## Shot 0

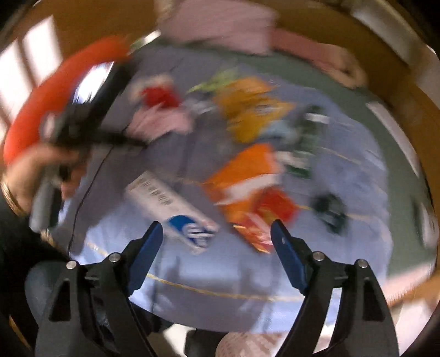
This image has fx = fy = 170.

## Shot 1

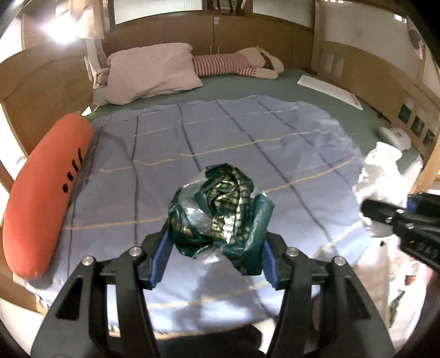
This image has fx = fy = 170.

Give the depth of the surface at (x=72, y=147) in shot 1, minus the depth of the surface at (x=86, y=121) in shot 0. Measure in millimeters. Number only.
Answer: 180
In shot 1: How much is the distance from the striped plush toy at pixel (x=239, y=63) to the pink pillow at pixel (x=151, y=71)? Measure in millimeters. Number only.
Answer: 562
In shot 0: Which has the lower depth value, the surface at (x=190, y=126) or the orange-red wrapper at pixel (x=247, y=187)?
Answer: orange-red wrapper at pixel (x=247, y=187)
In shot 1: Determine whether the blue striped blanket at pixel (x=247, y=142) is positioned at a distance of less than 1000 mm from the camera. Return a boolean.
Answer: true
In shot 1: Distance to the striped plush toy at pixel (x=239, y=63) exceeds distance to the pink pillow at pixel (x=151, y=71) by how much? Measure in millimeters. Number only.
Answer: 219
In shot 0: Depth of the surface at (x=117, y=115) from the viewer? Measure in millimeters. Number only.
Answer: 319
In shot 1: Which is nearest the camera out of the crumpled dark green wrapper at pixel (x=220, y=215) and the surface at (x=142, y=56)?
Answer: crumpled dark green wrapper at pixel (x=220, y=215)
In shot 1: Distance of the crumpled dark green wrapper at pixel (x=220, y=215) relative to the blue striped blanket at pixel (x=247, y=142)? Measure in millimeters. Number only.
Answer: 368
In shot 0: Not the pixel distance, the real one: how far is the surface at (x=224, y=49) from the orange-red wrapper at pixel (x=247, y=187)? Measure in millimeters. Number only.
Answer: 678
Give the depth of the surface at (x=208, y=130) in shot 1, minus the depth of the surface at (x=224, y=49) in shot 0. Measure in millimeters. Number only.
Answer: -107
